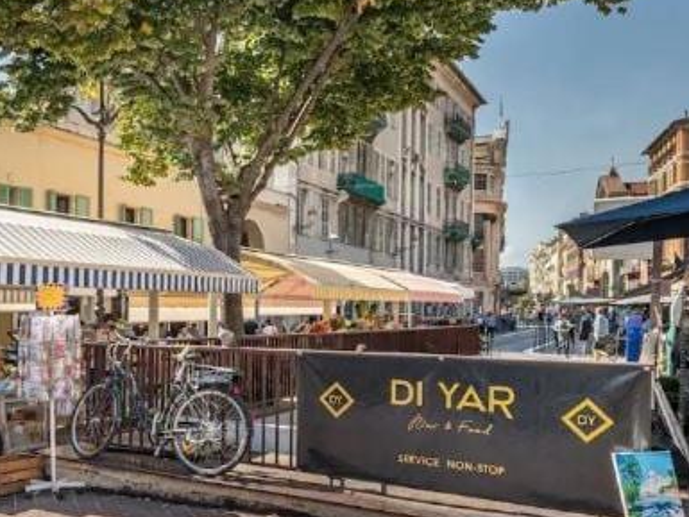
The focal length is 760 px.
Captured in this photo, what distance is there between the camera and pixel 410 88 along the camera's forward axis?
45.5 ft

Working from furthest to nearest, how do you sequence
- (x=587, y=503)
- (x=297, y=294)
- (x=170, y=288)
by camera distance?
(x=297, y=294) → (x=170, y=288) → (x=587, y=503)

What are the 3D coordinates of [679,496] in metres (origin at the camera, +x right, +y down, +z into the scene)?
(2.03, 1.52, 5.17)

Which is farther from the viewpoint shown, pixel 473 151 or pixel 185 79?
pixel 473 151

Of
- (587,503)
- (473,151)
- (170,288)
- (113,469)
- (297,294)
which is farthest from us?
(473,151)

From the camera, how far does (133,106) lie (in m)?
12.8

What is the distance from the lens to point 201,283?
438 inches

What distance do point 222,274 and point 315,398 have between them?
18.4 feet

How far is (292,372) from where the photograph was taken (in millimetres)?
6790

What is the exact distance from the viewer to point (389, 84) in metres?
13.9

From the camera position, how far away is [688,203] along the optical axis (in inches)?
415

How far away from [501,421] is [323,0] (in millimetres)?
6948

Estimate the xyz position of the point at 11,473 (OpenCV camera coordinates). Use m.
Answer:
(-3.07, 1.98, 6.40)

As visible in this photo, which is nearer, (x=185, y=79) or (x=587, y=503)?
(x=587, y=503)

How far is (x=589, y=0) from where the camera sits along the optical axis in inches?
461

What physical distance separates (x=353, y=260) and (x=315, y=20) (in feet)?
90.8

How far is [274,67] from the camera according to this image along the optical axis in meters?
12.6

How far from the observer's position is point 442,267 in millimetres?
63858

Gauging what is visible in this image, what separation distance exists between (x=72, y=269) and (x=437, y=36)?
6988 millimetres

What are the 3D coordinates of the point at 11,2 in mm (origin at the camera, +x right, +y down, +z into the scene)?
(-5234, -4001, 11592)

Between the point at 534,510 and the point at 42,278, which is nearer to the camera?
the point at 534,510

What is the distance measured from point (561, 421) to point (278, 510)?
2.31m

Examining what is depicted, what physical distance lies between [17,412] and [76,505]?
1354 millimetres
